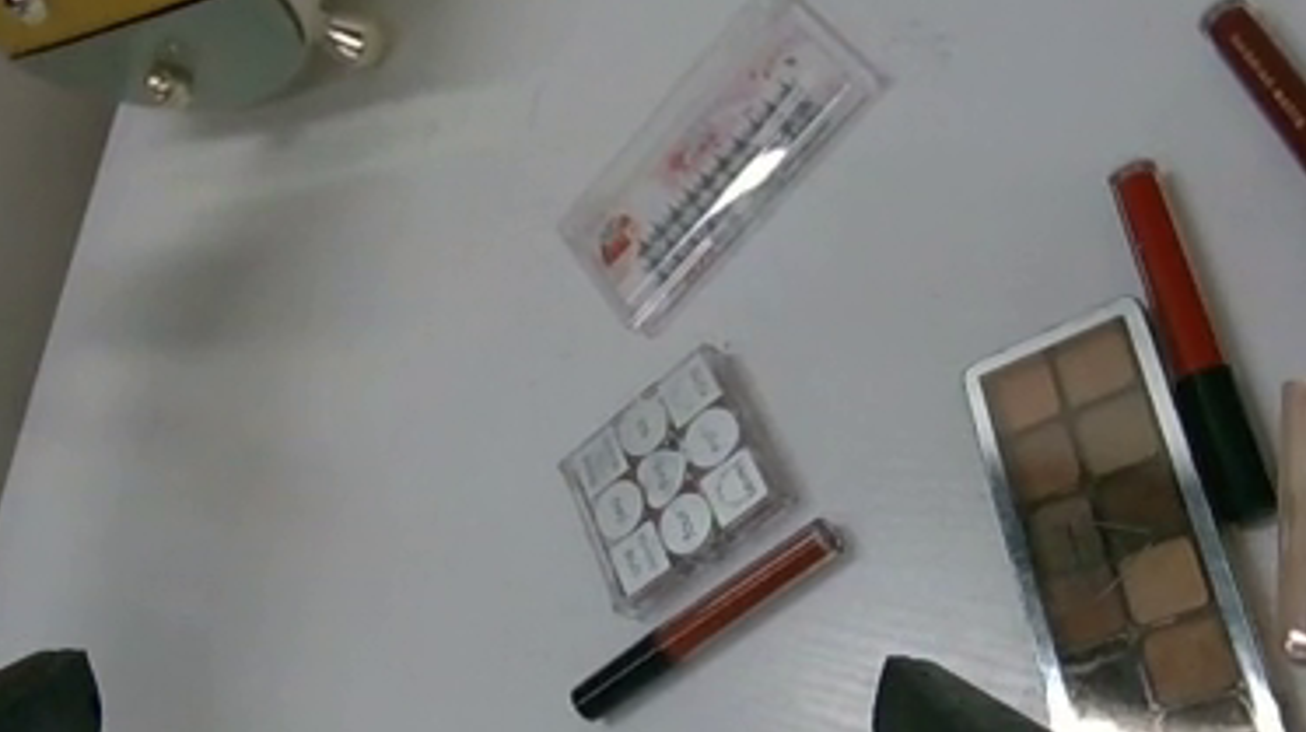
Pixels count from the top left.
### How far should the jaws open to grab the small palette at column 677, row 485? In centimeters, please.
Approx. 7.1 cm.

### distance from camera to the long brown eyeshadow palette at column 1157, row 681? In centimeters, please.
Approx. 33.7 cm.

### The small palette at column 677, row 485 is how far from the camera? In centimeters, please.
Approx. 45.2 cm.

